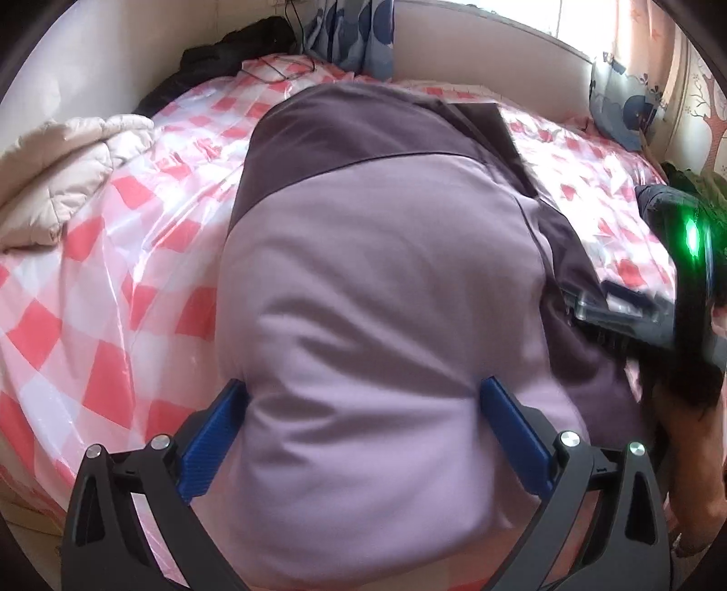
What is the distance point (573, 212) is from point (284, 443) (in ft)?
1.808

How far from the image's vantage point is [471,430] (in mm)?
103

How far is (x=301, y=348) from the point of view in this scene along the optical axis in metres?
0.099

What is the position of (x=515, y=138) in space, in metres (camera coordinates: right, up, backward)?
(0.407, 0.448, -0.580)

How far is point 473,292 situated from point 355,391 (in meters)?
0.064

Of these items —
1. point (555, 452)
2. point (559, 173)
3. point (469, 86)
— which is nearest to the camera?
point (555, 452)

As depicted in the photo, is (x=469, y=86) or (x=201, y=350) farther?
(x=469, y=86)

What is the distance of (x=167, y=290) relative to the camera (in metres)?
0.236

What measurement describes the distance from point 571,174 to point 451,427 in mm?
723

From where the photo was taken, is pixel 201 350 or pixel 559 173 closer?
pixel 201 350

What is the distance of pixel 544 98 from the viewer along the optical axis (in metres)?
0.748

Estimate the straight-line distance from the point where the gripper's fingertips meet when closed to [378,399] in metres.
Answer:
0.033

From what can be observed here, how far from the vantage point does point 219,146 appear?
446 millimetres

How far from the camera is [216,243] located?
11.33 inches

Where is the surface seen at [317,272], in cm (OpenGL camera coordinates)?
(-1.9, 1.3, -10.9)

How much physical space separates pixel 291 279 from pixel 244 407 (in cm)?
5.6

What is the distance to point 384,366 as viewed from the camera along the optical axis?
10.3 centimetres

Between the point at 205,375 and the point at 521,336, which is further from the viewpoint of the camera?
the point at 205,375

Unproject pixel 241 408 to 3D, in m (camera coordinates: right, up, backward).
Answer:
(-0.049, -0.042, -0.099)

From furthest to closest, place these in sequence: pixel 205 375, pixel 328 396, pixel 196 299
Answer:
pixel 196 299 > pixel 205 375 > pixel 328 396

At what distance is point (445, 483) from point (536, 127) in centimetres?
94.6

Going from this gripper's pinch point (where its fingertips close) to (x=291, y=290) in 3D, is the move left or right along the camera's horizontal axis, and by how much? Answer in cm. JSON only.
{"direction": "left", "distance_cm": 2.8}

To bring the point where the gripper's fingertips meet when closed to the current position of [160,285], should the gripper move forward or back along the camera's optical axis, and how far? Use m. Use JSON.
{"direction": "forward", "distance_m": 0.109}

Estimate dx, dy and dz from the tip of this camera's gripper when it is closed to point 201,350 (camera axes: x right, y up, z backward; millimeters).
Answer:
(-130, -2, -63)

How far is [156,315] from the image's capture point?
21.3cm

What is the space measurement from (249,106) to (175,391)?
69.5 centimetres

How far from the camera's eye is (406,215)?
0.384ft
